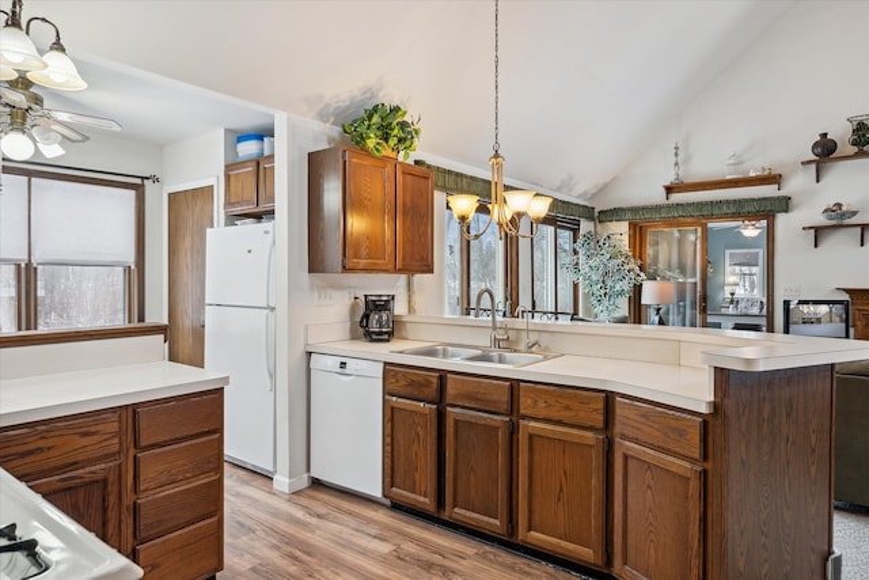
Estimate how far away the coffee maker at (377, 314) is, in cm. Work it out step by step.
Opposite edges: (377, 294), (377, 341)
Physical size: about 31.4 cm
Apparent size = 341 - 294 = 47 px
Focal length: about 560 px
Distance = focal length * physical size / apparent size = 560 * 31.4 / 47 = 374.1 cm
